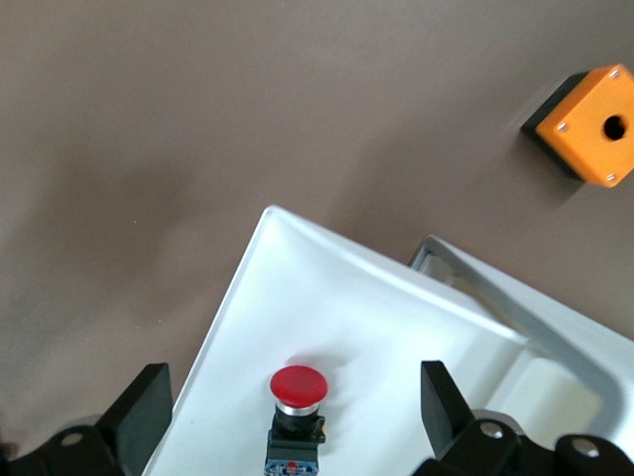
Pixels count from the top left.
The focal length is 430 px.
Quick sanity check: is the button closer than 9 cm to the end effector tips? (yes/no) no
